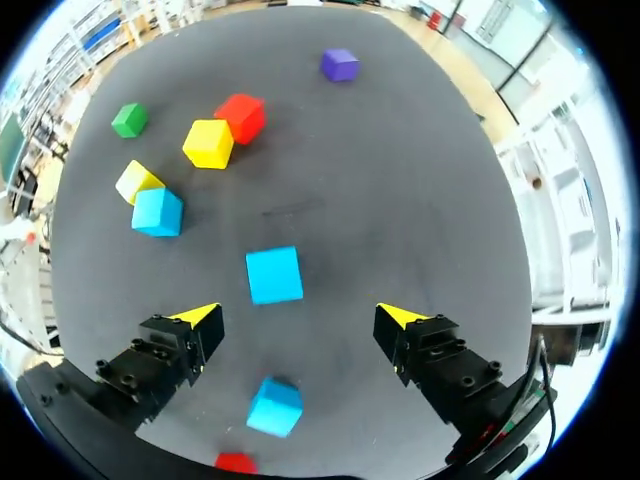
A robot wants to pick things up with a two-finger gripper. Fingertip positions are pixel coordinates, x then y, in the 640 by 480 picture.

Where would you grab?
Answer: [[239, 281], [314, 269]]

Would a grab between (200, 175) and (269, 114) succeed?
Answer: Yes

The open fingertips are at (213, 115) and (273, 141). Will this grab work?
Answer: Yes

